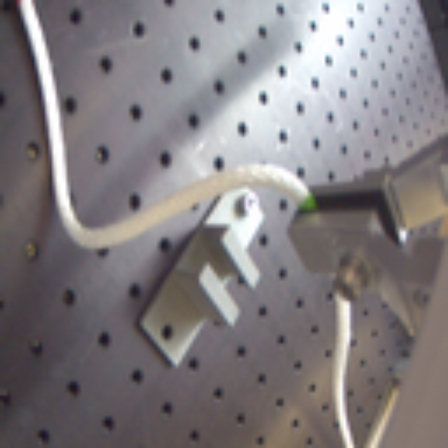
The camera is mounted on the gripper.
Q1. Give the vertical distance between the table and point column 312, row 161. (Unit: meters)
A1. 0.000 meters

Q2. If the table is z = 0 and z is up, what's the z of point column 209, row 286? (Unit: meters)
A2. 0.029 meters

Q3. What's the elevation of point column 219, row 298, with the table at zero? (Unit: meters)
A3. 0.029 meters

